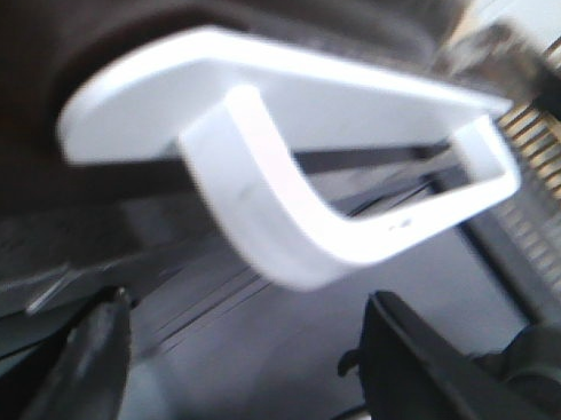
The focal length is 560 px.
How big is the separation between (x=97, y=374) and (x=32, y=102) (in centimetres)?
4.4

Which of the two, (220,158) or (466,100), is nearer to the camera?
(220,158)

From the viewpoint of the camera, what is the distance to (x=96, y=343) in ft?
0.292

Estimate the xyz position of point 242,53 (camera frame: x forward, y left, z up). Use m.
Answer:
(0.074, 0.005, 0.021)

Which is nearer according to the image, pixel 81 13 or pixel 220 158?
pixel 81 13

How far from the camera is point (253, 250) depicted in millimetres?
84

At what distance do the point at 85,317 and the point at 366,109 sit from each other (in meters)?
0.071

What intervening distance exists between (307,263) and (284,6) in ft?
0.123

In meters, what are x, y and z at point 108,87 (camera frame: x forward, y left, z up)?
(0.067, 0.021, 0.015)

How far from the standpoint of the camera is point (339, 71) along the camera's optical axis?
9.5cm

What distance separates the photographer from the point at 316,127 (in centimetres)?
11.7

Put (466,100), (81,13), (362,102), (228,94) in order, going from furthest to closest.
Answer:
(466,100)
(362,102)
(228,94)
(81,13)

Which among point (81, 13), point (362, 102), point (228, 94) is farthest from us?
point (362, 102)

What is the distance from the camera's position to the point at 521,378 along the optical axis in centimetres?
44.5

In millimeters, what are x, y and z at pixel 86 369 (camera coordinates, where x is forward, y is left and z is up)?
(84, 29, -23)

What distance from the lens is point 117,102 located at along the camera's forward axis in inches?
2.73

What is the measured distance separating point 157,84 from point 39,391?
43 millimetres

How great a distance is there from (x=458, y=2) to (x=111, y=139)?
0.237ft

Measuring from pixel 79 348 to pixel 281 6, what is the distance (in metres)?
0.059

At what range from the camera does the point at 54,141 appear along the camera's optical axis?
8.5cm

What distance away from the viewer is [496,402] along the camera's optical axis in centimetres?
7.9

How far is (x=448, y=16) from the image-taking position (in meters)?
0.112

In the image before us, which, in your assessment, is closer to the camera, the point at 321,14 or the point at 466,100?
the point at 321,14
